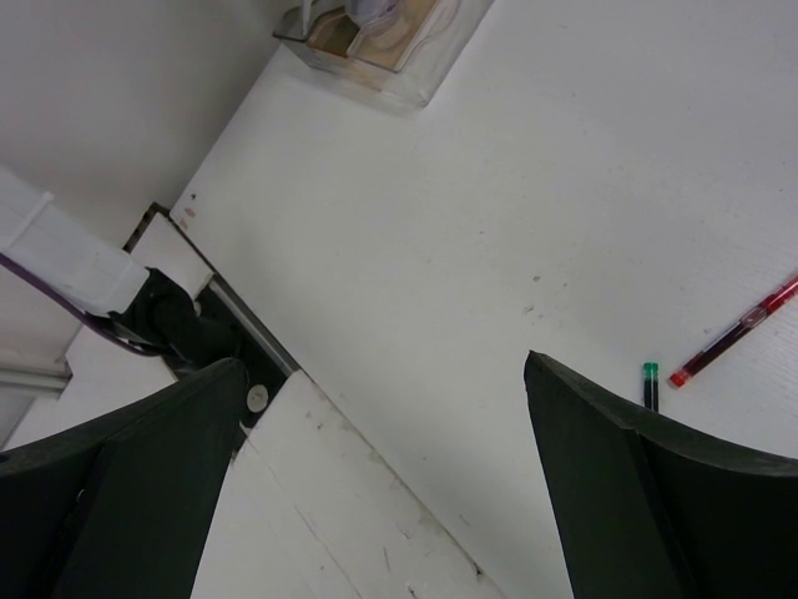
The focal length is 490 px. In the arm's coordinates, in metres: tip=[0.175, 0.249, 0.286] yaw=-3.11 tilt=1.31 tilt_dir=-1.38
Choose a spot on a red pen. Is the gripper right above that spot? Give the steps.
Red pen: at (736, 331)
Where the gripper would land: (576, 445)
Gap right in the picture ≈ 0.115 m
Gap up in the picture ≈ 0.066 m
Picture right, in the arm's axes = (cos(yaw), sin(yaw)) = (cos(-3.11), sin(-3.11)) = (-1.000, -0.032)
Picture up, in the arm's axes = (-sin(yaw), cos(yaw)) = (0.032, -1.000)
Move = gap right * picture right + gap up * picture up = 0.115 * (-1.000, -0.032) + 0.066 * (0.032, -1.000) = (-0.113, -0.070) m
Goal = tip + move = (0.175, 0.249) + (-0.113, -0.070) = (0.062, 0.179) m
Length of the move = sqrt((-0.113)^2 + (-0.070)^2) = 0.133 m
Lined up (within 0.02 m)? 0.133 >= 0.02, so no
